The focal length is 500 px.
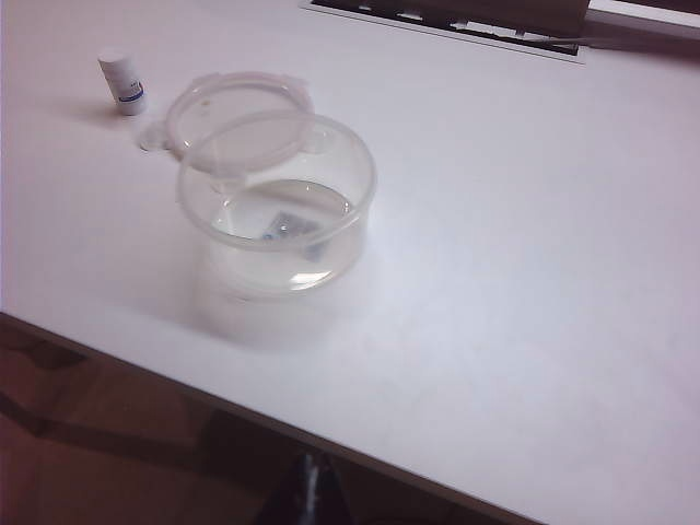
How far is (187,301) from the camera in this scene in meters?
0.407

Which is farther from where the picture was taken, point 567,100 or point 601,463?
point 567,100

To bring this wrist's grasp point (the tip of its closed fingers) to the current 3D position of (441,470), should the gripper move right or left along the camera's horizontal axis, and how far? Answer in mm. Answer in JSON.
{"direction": "right", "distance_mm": 64}

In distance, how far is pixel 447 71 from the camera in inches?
24.17

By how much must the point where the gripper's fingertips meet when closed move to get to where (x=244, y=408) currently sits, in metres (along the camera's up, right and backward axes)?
(-0.068, -0.071, -0.260)

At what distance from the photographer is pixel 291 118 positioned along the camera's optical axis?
0.443 metres

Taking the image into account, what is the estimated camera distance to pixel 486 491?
0.319 metres

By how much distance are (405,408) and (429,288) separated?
0.107 meters

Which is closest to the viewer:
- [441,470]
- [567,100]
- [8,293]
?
[441,470]

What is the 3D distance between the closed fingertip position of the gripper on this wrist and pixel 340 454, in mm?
264

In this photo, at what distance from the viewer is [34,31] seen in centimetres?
66.9

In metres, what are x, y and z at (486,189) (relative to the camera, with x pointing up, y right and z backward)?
(0.070, 0.127, -0.488)

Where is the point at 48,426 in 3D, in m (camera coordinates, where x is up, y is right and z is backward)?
(-0.361, -0.672, -1.090)

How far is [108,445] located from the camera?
1.063m

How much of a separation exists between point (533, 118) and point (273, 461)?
2.743ft

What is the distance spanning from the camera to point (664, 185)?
0.493 m

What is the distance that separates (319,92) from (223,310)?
0.308 metres

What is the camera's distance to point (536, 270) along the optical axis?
1.403 ft

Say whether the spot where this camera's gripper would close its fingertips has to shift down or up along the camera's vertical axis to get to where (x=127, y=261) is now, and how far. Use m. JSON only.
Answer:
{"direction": "up", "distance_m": 0.036}

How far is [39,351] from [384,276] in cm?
112.0

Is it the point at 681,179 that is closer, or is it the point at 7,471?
the point at 681,179

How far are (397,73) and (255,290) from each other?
1.146 feet

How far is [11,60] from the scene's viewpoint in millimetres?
625

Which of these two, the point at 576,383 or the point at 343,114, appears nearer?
the point at 576,383

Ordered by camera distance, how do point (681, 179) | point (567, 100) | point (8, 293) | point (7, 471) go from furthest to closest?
point (7, 471), point (567, 100), point (681, 179), point (8, 293)

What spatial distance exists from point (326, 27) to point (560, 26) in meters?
0.319

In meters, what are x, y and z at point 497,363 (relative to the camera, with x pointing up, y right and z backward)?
(-0.077, 0.106, -0.374)
